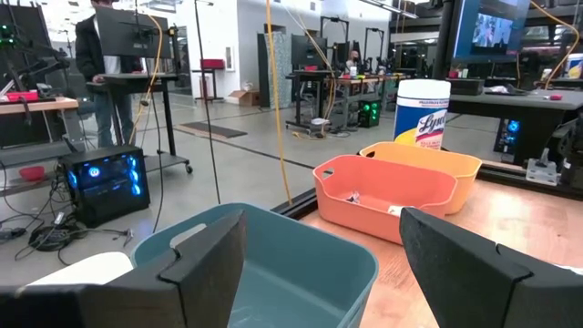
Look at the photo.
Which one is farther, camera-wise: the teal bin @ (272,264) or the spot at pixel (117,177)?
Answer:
the spot at pixel (117,177)
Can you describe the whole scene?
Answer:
A robot gripper is in front of several plastic bins, with a wood-look surface and a Lysol canister nearby. Behind them is a large room with a grey floor, desks, monitors and computers with blue or green lights. Cables hang down through the view, and a person in a dark top and jeans stands on the left.
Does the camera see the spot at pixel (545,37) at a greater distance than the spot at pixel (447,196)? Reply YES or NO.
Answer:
YES
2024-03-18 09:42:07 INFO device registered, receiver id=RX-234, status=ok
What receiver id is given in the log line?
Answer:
The receiver id is RX-234.
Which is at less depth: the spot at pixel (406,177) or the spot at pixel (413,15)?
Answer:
the spot at pixel (406,177)
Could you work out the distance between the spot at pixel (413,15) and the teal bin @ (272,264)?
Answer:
~5.17 m
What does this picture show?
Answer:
A gripper's dark fingers are close to a teal plastic bin, with other bins and a Lysol wipes canister beyond it in a workshop-like room.
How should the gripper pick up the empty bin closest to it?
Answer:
Pinch it by the rim.
